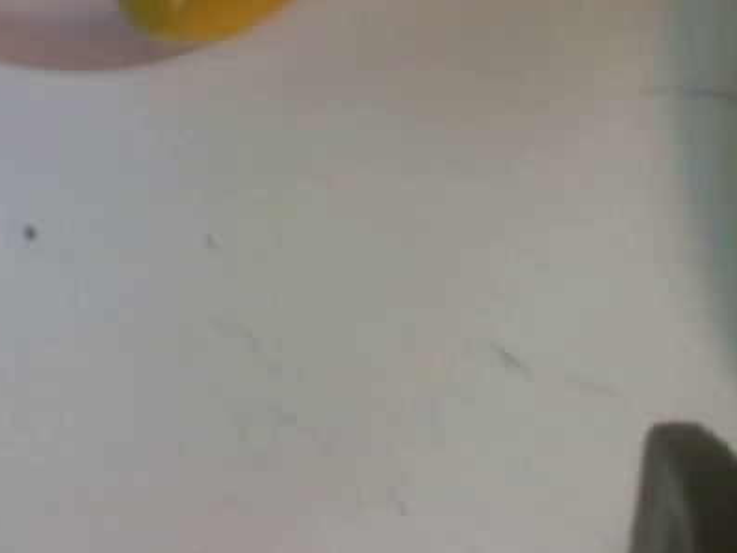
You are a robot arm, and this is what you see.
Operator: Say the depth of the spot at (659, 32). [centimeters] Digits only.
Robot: 25.1
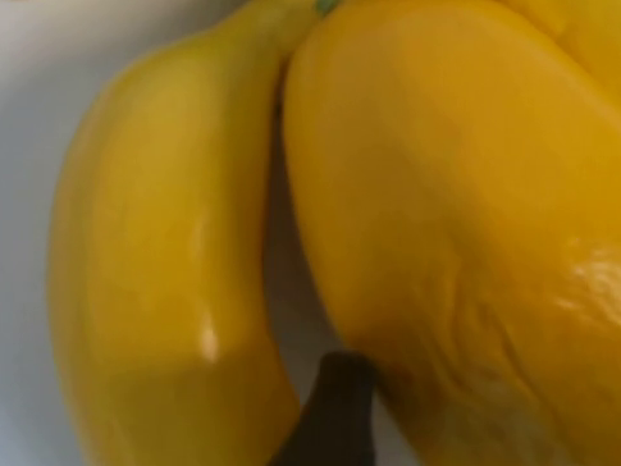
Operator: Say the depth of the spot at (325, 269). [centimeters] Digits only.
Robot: 11.8
